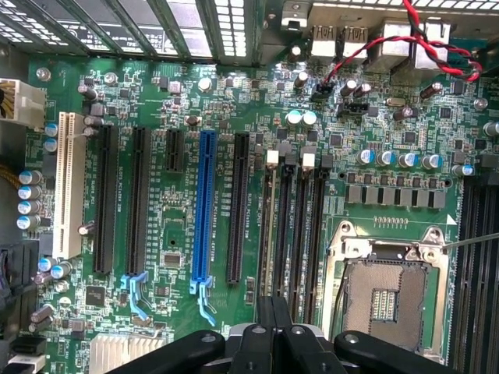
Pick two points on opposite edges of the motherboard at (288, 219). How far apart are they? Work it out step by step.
Actual size ≈ 26.7 cm
Edges: (37, 214), (458, 223)
Apparent size = √((458 − 37)² + (223 − 214)²) = 421 px
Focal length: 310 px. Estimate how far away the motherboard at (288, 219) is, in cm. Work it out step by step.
Depth = focal length × actual size ÷ apparent size = 310 × 26.7 ÷ 421 = 19.7 cm
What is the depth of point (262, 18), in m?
0.138
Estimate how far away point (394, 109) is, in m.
0.191
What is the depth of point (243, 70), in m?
0.191
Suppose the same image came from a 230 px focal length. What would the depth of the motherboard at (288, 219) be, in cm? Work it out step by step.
Depth = focal length × actual size ÷ apparent size = 230 × 26.7 ÷ 421 = 14.6 cm
